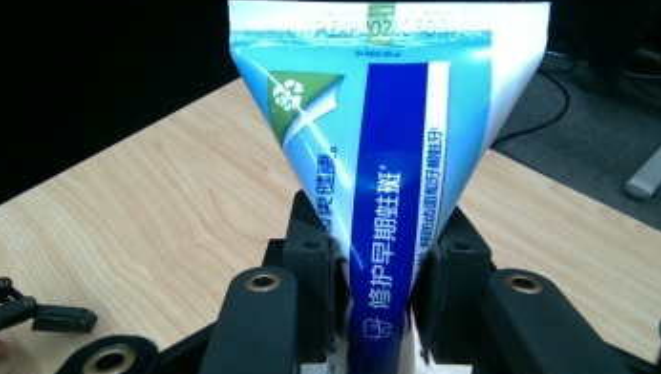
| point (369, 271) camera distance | 8.1 cm |
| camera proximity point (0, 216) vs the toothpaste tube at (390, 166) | the toothpaste tube at (390, 166) |
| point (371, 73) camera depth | 7.8 cm |
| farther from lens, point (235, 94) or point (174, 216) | point (235, 94) |
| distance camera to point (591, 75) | 163.5 cm |
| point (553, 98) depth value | 155.2 cm |
